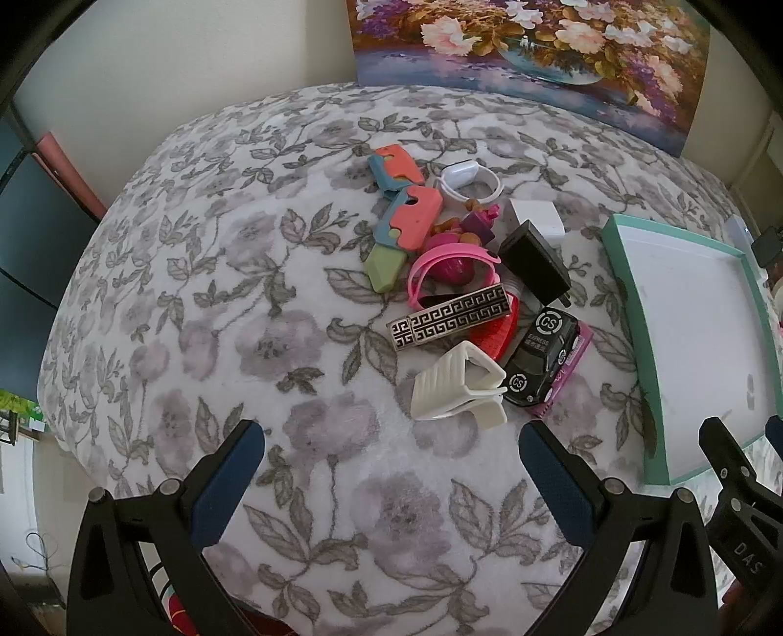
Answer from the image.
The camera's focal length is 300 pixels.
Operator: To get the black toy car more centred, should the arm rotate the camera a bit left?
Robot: no
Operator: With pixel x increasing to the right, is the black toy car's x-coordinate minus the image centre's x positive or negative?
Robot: positive
